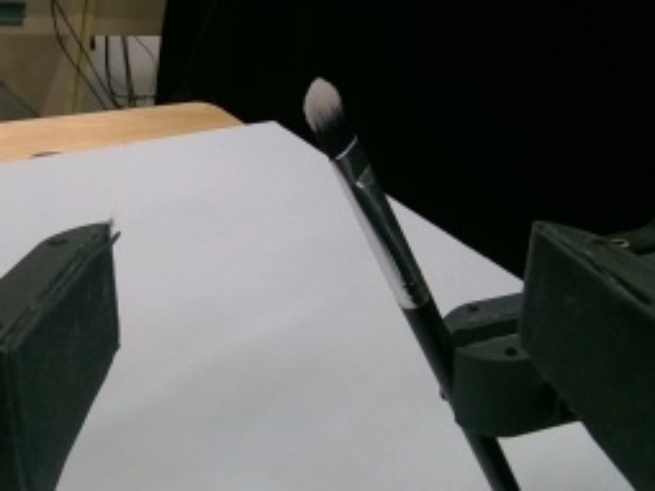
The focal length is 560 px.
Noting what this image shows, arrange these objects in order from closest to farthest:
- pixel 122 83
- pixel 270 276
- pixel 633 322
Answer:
pixel 633 322 → pixel 270 276 → pixel 122 83

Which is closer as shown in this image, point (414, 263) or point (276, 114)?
point (414, 263)

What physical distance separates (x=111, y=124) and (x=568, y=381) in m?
0.525

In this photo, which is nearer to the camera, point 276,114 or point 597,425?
point 597,425

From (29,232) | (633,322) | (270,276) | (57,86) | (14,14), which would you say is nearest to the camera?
(633,322)

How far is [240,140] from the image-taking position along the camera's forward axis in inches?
21.67

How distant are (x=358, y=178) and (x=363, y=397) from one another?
0.240m

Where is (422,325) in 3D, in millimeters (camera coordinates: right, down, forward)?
(21, 18, 129)

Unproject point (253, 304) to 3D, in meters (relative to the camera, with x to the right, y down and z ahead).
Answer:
(-0.049, 0.038, 0.356)

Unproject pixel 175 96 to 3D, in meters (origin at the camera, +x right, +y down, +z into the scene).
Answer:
(-0.424, -0.416, 1.503)

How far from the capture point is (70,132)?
48.9 cm

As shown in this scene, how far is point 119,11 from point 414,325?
170.5cm

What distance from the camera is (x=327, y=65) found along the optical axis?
56.03 inches

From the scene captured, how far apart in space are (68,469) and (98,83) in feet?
5.428

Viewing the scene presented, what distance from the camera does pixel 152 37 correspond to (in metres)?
1.797

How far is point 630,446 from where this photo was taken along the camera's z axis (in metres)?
0.078

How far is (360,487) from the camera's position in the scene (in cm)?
27.6

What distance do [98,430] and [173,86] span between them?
1.392 m

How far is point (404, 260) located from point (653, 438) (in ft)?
0.181

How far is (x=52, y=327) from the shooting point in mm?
72

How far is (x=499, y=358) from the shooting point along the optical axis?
12.7cm

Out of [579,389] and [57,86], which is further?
[57,86]

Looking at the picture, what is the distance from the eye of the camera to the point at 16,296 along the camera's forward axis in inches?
2.74
